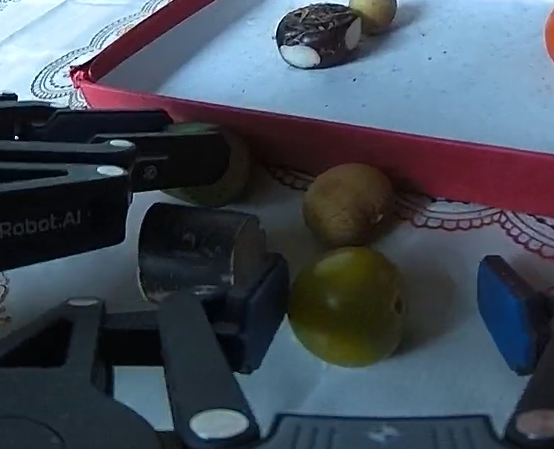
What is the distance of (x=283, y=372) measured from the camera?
15.9 centimetres

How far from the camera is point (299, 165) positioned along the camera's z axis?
0.699 feet

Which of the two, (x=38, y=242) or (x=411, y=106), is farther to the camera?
(x=411, y=106)

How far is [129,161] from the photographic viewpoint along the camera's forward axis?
15.6cm

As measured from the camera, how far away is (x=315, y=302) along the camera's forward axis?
0.127 m

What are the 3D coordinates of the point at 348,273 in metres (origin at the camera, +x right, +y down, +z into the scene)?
(0.016, 0.011, 0.127)

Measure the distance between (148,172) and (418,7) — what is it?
8.54 inches

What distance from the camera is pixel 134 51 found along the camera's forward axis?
0.288 meters

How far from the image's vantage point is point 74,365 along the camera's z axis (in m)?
0.075

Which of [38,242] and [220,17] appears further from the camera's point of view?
[220,17]

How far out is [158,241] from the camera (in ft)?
0.492

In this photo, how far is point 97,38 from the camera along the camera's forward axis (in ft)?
1.246

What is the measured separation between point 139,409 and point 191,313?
7.9 centimetres

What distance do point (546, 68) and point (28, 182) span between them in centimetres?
22.5

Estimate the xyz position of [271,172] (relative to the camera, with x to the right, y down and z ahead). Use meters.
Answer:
(-0.002, -0.021, 0.225)

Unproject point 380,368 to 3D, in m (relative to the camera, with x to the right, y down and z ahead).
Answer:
(0.028, 0.042, 0.153)

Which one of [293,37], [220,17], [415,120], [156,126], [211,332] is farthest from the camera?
[220,17]

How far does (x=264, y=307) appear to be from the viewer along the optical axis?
0.369 feet

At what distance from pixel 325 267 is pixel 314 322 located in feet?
0.044

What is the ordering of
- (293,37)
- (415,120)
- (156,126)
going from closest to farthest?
(156,126)
(415,120)
(293,37)
